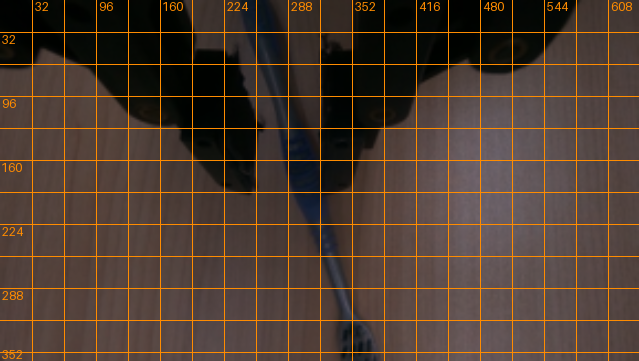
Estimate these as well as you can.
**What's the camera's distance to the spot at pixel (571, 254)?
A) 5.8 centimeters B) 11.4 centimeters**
B

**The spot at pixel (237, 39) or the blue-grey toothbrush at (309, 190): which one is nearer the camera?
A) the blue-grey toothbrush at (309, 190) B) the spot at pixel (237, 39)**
A

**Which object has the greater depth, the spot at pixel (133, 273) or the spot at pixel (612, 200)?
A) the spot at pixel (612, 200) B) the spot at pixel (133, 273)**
B

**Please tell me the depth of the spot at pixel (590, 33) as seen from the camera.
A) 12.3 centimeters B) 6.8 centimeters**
A

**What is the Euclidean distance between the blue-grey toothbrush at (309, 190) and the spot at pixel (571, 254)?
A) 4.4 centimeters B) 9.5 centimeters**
B

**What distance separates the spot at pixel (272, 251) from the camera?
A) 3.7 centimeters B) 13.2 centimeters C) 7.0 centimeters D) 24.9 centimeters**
B

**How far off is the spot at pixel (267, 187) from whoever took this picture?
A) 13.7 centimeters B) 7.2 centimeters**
A

